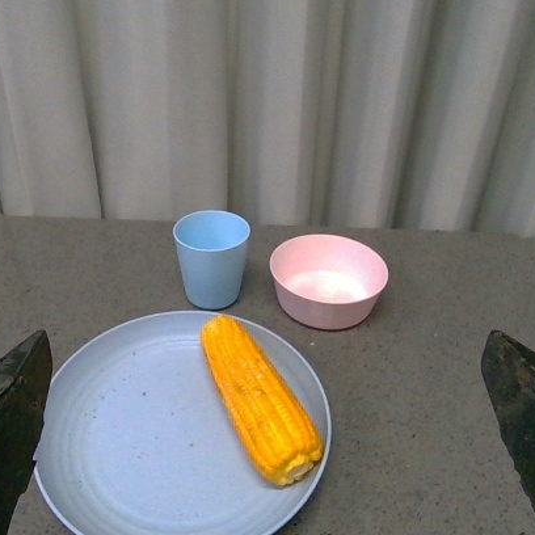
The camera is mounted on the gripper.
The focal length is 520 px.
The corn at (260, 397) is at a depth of 38.3 centimetres.
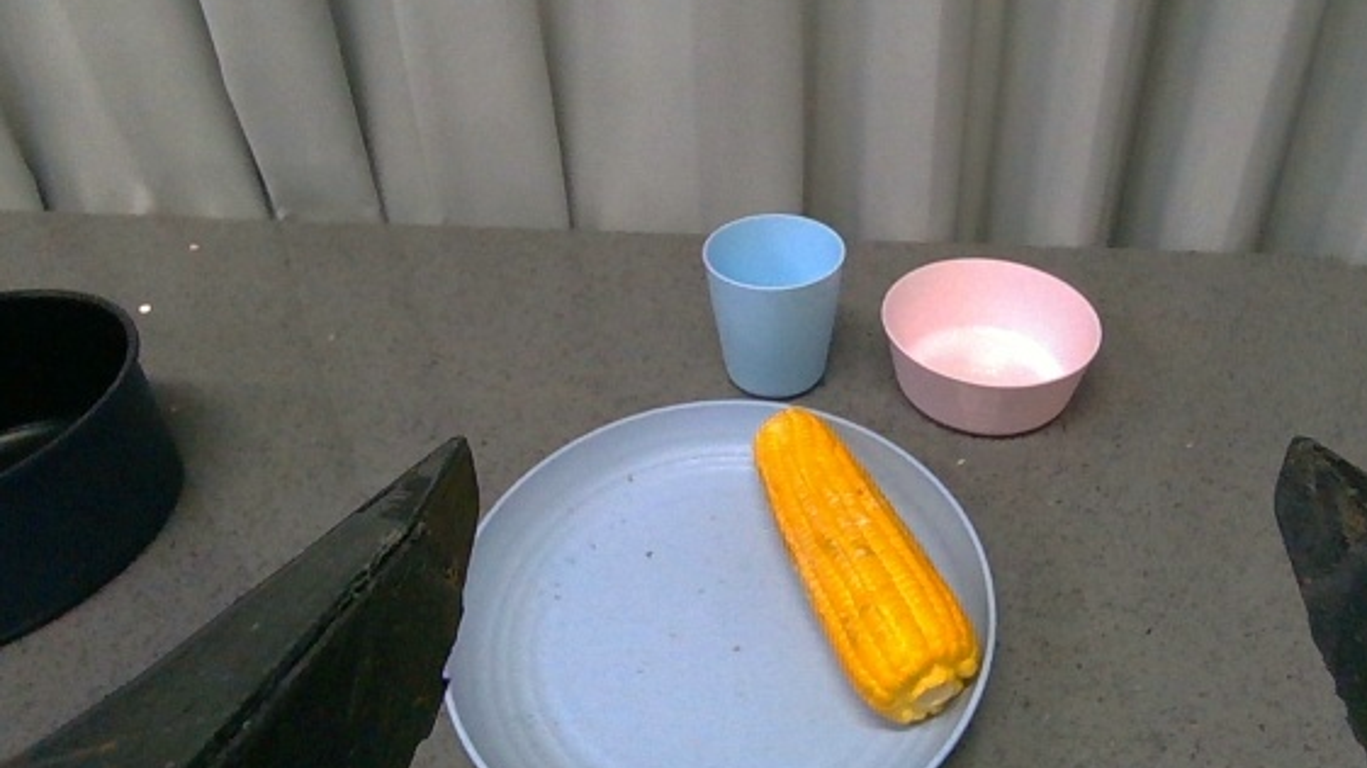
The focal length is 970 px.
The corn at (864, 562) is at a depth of 38.4 centimetres.
